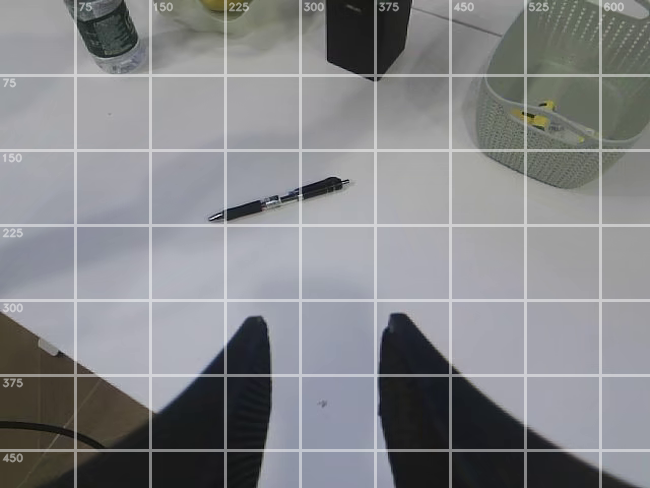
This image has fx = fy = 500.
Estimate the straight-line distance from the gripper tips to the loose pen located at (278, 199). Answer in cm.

It measures 38.8 centimeters.

